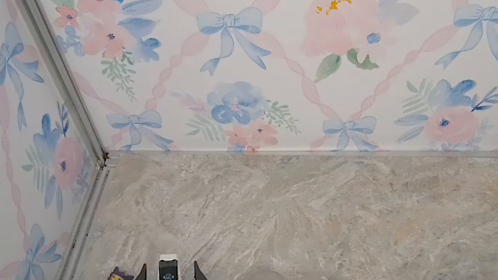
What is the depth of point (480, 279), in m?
1.007
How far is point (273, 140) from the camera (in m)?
1.257
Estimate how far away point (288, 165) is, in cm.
122.6
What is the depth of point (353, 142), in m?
1.269
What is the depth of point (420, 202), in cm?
115.1
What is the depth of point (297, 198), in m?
1.154
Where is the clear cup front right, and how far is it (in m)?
(420, 268), 1.021 m
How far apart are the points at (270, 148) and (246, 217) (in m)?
0.257
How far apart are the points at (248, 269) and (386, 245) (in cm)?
32.9
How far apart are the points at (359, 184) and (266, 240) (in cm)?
30.3
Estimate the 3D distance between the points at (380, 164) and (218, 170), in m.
0.442
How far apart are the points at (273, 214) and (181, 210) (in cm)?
23.2
